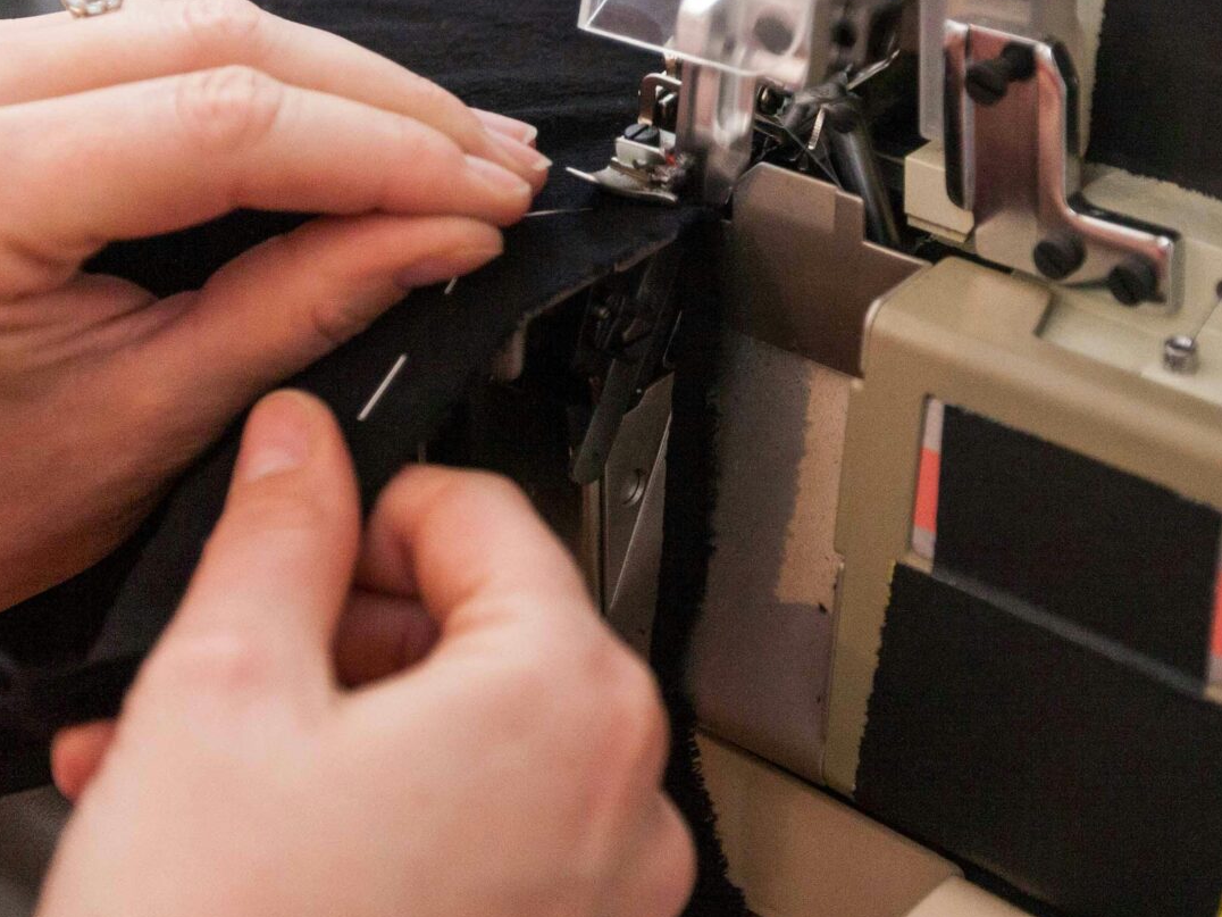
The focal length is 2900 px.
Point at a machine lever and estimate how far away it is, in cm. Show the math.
Position in the image: (1038, 173)
Opposite edges: (943, 27), (1129, 305)
Span in pixels = sqrt((1129 - 943)^2 + (305 - 27)^2) = 334 px
Actual span ≈ 5.1 cm
Depth = focal length * actual span / span in pixels = 2900 * 5.1 / 334 = 44.3 cm
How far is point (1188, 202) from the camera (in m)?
0.451
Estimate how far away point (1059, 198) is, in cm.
44.4
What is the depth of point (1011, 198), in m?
0.450
